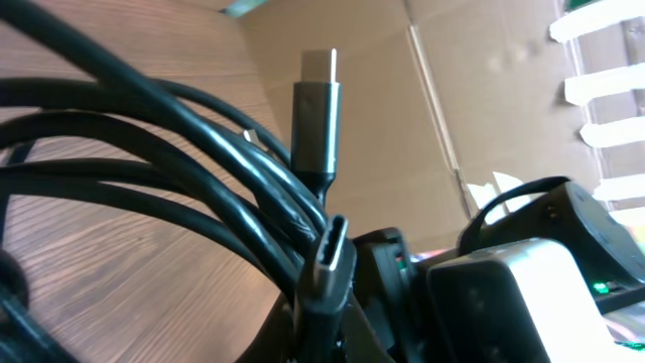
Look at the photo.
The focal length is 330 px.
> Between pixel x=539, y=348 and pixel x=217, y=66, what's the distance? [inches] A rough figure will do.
33 in
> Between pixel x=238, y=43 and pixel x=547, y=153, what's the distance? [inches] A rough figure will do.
33 in
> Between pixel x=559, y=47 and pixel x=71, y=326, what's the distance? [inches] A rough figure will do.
40 in
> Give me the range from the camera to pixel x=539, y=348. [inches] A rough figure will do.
3 in
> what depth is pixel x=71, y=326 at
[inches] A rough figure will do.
15 in
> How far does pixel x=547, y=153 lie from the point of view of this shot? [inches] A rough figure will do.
31 in
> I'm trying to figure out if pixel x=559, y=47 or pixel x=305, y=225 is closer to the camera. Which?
pixel x=305, y=225
